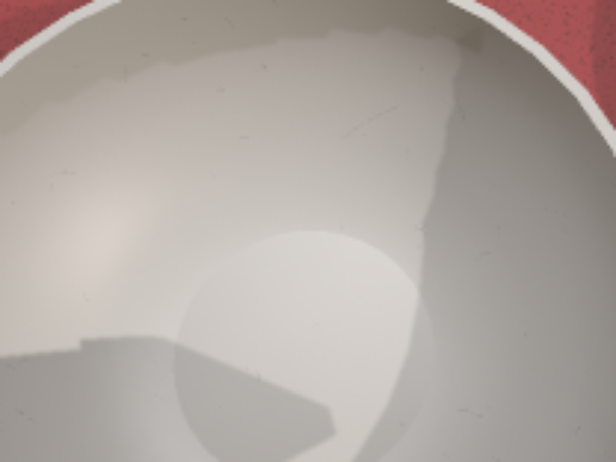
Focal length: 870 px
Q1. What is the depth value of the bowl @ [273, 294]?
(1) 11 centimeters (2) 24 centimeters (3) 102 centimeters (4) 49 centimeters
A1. (2)

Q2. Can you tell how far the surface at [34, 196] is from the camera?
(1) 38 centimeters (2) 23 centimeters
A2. (2)

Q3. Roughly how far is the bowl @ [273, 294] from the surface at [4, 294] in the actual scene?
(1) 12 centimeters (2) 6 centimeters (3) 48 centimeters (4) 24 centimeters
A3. (2)

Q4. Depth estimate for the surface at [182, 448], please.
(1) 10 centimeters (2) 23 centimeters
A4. (2)

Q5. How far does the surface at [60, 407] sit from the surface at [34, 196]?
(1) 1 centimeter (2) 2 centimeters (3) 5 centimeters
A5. (3)

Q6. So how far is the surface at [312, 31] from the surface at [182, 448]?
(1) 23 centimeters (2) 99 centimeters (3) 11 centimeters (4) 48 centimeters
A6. (3)

